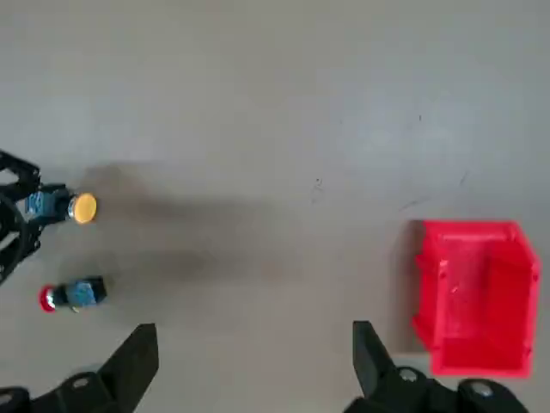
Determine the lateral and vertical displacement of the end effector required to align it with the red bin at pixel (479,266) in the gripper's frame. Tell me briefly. Shift 11.1 inches to the right and 2.2 inches down.
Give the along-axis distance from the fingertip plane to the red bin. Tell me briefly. 11.2 inches or so.
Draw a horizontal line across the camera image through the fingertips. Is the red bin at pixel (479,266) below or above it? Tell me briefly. In the camera image, the red bin at pixel (479,266) is above the fingertips.
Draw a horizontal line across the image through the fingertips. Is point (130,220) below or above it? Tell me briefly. In the image, point (130,220) is above the fingertips.
